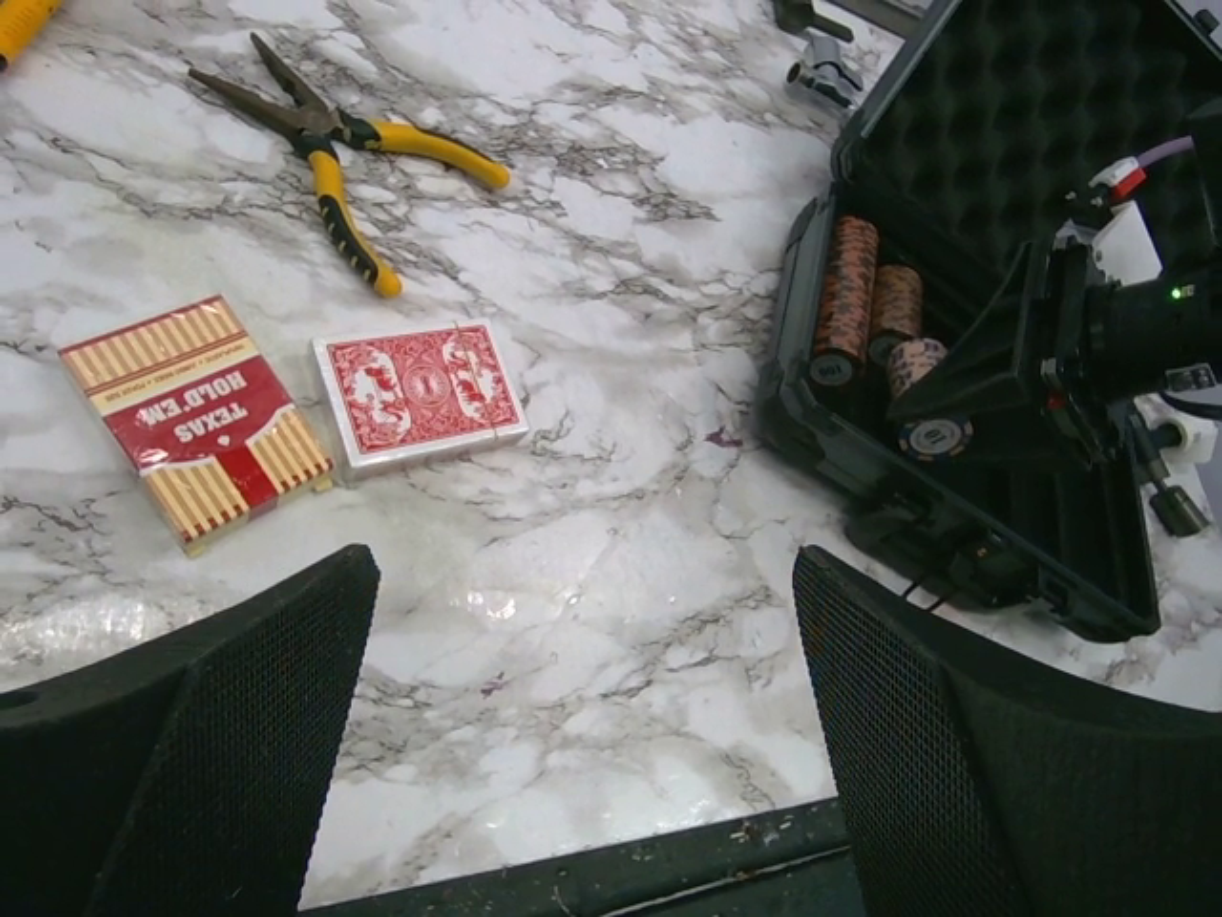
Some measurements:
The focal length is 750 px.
The red-backed card deck seen at [422, 392] width? (Unit: inches) Tell me briefly. -> Width-wise, the red-backed card deck seen at [422, 392] comes in at 3.4 in.
Depth estimate for the red-backed card deck seen at [422, 392], please. (Unit: inches) Tell me briefly. -> The red-backed card deck seen at [422, 392] appears at a camera distance of 14.0 in.
